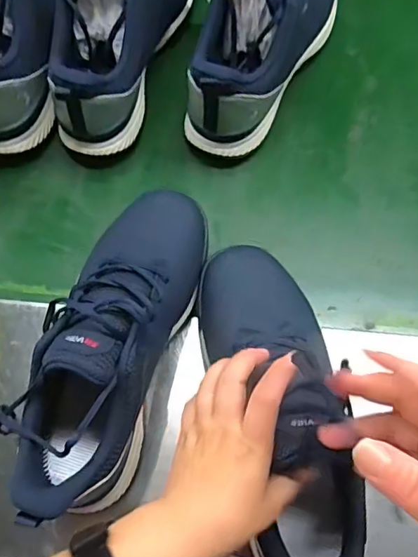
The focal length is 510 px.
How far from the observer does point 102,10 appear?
524 mm

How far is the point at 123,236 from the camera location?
17.80 inches

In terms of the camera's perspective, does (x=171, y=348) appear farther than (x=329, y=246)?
No

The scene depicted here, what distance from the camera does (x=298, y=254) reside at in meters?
0.548

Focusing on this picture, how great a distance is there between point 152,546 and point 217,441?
73mm

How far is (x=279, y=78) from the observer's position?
21.14 inches

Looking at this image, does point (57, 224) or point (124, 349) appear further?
point (57, 224)

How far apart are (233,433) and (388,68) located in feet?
1.594

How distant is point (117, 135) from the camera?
564mm

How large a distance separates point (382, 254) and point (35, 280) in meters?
0.368

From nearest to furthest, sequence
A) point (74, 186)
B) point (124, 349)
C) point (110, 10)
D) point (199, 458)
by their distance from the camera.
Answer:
point (199, 458), point (124, 349), point (110, 10), point (74, 186)

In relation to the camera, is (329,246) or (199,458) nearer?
(199,458)

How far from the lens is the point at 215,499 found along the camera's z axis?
0.295 m

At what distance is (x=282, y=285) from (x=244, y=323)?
5.3 centimetres

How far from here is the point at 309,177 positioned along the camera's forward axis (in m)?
0.576

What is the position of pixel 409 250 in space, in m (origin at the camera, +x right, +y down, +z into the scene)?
(0.209, -0.027, 0.542)

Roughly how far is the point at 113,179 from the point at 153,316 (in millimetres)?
247

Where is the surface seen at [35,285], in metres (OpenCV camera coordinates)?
(-0.184, 0.009, 0.539)

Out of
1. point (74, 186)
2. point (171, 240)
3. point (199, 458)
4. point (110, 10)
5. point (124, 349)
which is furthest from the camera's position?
point (74, 186)

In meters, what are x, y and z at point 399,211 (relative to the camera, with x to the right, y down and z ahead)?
(0.202, -0.069, 0.555)

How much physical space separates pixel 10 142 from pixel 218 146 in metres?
0.222

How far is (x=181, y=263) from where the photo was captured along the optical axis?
45.2cm

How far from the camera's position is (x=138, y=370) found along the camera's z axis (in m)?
0.370
